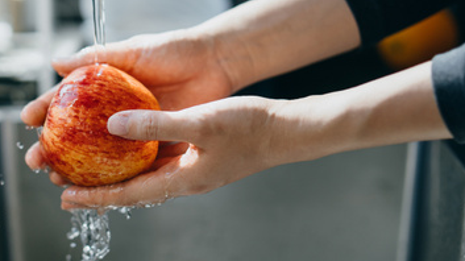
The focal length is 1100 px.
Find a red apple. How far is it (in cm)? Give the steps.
Position in the image: (88, 127)
Opposite edges: (90, 185), (102, 65)
Apparent span = sqrt((102 - 90)^2 + (185 - 65)^2) = 121 px
Physical span: about 8.7 cm
Depth = focal length * physical span / apparent span = 1100 * 8.7 / 121 = 79.1 cm
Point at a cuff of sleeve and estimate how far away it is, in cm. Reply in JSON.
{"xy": [456, 98], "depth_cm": 70.7}
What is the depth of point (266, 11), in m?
0.934
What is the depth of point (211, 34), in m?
0.935
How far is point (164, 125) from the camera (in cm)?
74.5
